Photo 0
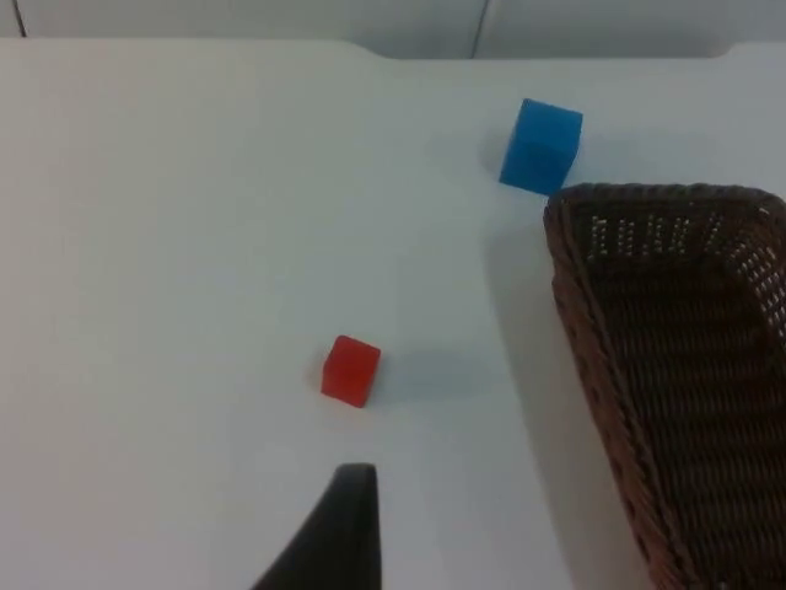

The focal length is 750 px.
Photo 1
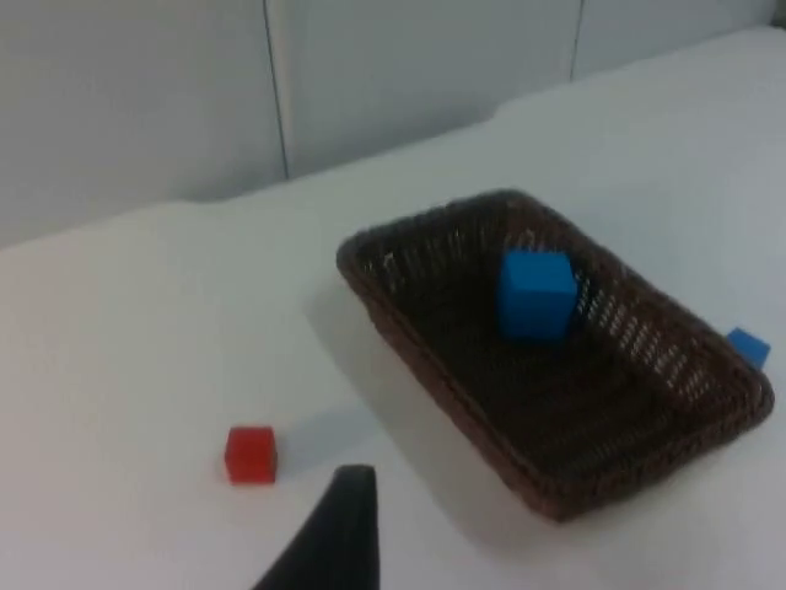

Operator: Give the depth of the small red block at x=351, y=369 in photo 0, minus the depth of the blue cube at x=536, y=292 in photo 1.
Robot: -11.0 cm.
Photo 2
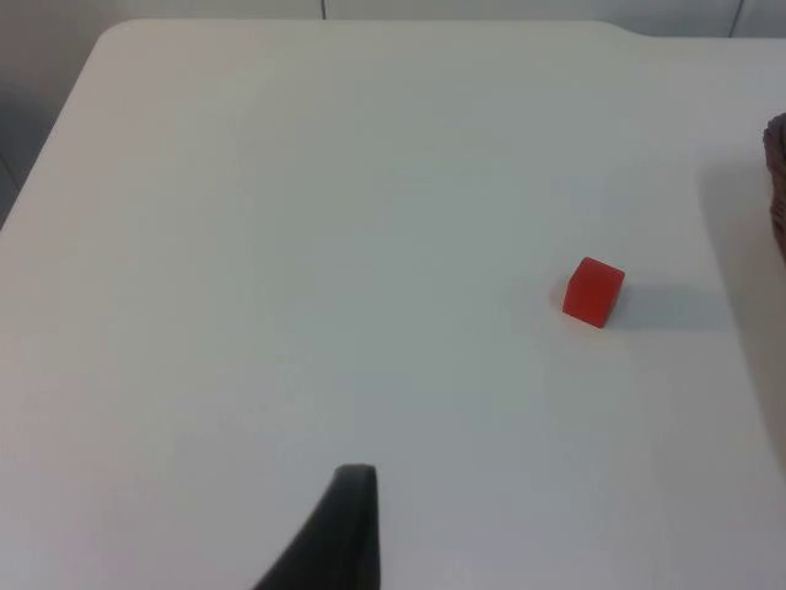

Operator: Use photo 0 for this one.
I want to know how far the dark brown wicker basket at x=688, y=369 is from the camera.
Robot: Roughly 50.9 cm.
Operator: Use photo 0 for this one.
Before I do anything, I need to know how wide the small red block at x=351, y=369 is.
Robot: Roughly 3.2 cm.
